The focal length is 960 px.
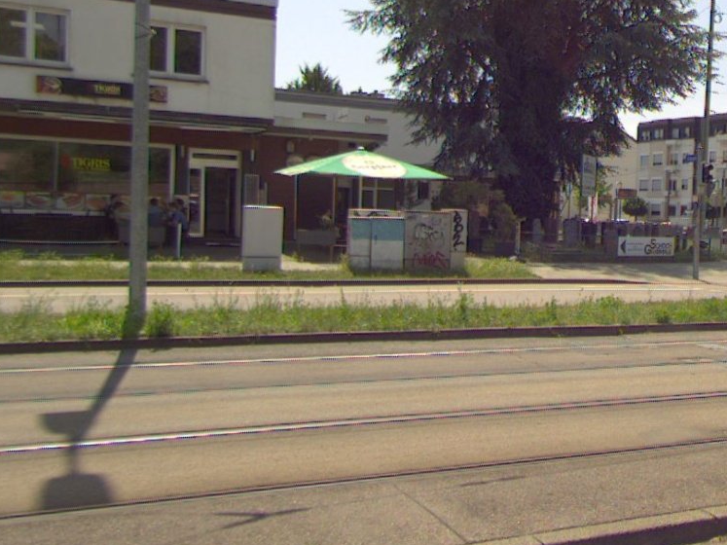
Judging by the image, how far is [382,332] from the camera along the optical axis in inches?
442

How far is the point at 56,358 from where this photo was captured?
31.9ft

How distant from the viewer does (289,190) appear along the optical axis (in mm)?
31831

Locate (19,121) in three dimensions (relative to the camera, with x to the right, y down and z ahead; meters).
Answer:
(-8.88, -3.92, 28.53)

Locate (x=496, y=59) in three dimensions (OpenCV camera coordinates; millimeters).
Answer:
(5048, -7825, 36358)

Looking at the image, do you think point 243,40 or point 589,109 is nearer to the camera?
point 243,40

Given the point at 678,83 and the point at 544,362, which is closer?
the point at 544,362

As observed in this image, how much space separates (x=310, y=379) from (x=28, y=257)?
46.5 feet

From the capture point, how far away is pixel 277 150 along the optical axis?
3169cm

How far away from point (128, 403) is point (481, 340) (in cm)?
456

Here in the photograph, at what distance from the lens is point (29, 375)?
8.79 m

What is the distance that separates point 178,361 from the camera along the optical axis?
9445 mm

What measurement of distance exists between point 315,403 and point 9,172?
91.4 feet

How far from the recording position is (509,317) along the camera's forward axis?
11.9 meters

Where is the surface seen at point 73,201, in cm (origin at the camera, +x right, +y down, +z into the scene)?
(-769, -188, 2902)

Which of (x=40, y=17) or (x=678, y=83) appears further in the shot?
(x=678, y=83)

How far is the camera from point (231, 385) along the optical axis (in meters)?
8.22

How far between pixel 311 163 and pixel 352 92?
25.8 m

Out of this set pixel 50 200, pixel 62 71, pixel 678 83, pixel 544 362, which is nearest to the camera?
pixel 544 362

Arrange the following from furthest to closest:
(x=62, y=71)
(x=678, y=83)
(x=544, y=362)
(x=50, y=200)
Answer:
(x=678, y=83) > (x=50, y=200) > (x=62, y=71) > (x=544, y=362)

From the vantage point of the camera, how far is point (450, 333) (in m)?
11.3

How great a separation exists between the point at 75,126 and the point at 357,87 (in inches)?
1282

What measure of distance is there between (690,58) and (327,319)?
107ft
